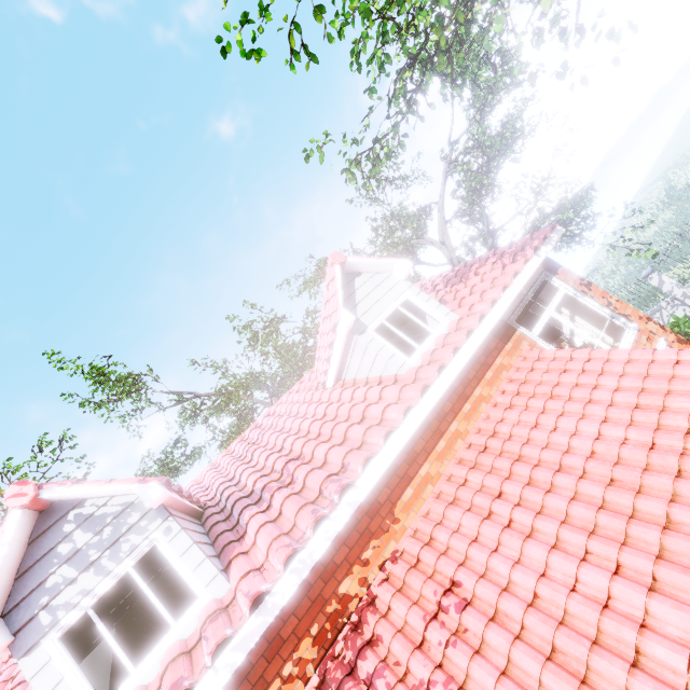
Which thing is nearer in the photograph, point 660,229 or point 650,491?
point 650,491

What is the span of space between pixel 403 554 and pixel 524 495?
1.82m

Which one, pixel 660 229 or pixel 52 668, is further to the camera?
pixel 660 229

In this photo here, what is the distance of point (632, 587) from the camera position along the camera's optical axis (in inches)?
128

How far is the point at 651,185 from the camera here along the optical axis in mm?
44906

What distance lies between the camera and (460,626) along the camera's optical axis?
375cm

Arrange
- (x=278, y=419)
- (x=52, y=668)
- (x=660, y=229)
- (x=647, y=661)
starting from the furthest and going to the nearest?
(x=660, y=229), (x=278, y=419), (x=52, y=668), (x=647, y=661)

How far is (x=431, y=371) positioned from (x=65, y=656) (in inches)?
229

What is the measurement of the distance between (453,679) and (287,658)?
1935 mm

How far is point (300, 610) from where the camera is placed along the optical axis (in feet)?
14.3

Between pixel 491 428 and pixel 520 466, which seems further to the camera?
pixel 491 428

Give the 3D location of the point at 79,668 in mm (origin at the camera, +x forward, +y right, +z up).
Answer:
(3879, -2988, -3643)

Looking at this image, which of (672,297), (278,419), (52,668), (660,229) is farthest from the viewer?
(660,229)

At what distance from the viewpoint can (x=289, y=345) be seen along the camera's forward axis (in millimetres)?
15906

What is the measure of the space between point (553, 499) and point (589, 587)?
968 millimetres

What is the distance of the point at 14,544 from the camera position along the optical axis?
13.5ft

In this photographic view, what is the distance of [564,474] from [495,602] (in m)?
1.80

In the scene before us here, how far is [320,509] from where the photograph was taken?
176 inches

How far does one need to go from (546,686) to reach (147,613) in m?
10.3

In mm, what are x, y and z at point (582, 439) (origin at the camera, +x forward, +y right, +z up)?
(4738, 3265, -1296)

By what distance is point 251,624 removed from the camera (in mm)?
3738

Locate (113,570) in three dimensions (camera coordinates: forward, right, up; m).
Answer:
(4.30, -2.88, -2.81)

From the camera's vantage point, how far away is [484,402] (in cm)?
626
